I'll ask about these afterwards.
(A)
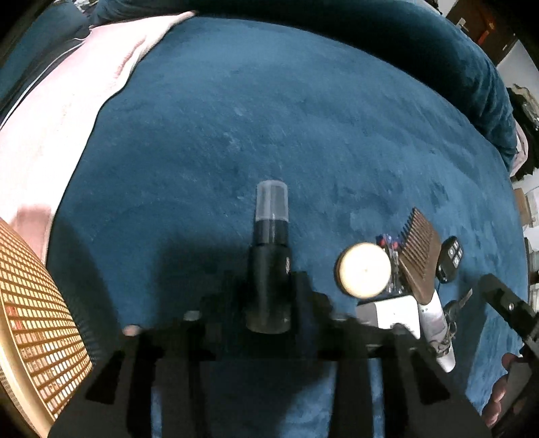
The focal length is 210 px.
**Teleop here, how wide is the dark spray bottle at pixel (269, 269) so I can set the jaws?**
2.4 cm

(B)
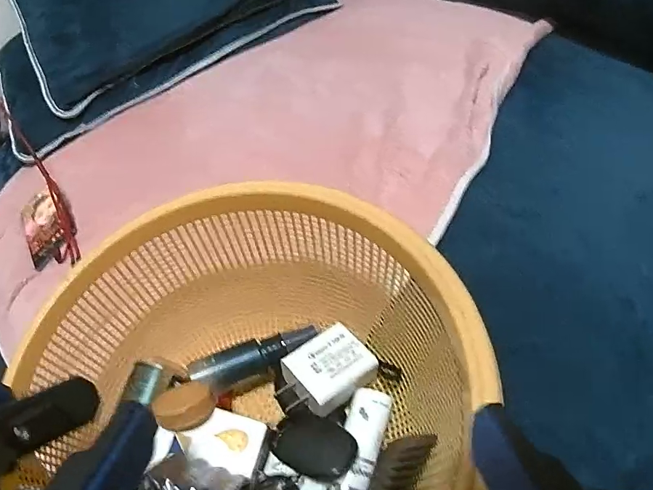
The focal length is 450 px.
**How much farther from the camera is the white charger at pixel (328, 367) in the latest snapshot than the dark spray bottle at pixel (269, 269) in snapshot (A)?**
13.0 cm

